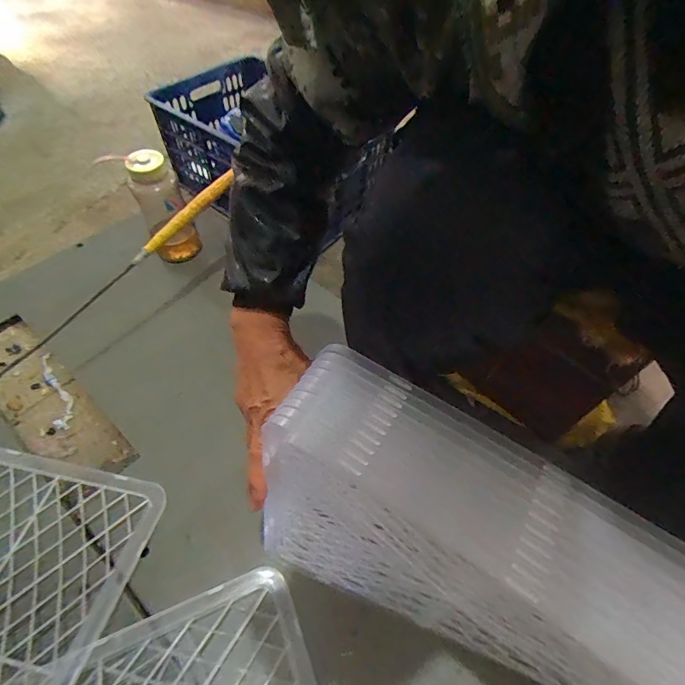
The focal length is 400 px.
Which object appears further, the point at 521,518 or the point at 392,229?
the point at 392,229

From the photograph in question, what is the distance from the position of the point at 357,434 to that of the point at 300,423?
0.05 metres

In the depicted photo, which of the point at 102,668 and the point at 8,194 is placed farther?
the point at 8,194

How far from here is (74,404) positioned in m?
0.65

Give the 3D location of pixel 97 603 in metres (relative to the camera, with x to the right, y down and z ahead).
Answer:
(-0.281, 0.300, 0.459)

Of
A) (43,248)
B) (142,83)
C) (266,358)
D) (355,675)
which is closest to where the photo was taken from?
(266,358)

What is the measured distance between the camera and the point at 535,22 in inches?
5.29

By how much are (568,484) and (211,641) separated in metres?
0.42

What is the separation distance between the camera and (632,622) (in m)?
0.24

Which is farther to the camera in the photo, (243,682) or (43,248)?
(43,248)

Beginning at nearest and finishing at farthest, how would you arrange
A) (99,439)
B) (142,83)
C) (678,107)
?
(678,107), (99,439), (142,83)

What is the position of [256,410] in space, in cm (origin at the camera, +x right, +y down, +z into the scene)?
(-8.7, 6.9, 40.7)

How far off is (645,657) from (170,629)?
1.468 ft

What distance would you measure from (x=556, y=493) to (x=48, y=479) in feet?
2.04

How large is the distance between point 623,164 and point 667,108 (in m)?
0.02

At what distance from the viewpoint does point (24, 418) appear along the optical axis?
0.63m

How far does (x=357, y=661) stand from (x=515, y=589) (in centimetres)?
30.7

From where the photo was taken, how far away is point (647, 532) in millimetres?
270

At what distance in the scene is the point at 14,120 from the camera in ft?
3.37

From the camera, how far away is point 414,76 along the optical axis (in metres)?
0.22

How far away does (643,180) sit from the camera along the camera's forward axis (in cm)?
15.5

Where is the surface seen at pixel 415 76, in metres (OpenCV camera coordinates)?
(0.040, -0.145, 0.217)

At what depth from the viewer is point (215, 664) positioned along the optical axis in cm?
43.4
